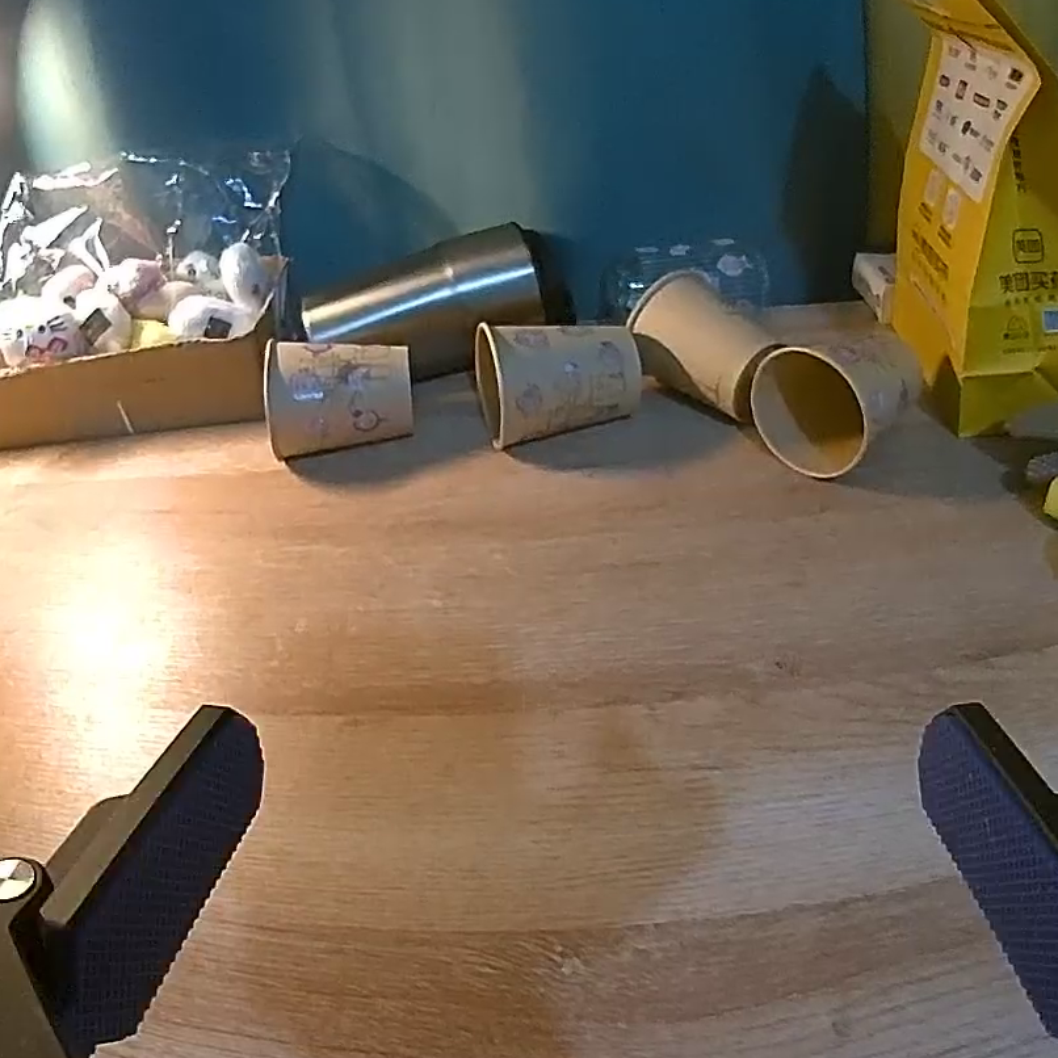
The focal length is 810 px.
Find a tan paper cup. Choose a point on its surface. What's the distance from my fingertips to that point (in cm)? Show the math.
Where the fingertips would meet: pixel (603, 699), depth: about 12.9 cm
Tan paper cup: pixel (546, 382), depth: about 43.3 cm
Forward = object depth - fingertip depth = 43.3 - 12.9 = 30.4 cm
Right of the fingertips: about -2.8 cm
Down from the fingertips: about -8.8 cm
Total distance = sqrt(forward^2 + right^2 + down^2) = sqrt(30.4^2 + (-2.8)^2 + (-8.8)^2) = 31.8 cm
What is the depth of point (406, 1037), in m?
0.204
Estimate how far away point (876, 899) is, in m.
0.235
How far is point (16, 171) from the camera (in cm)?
45.8
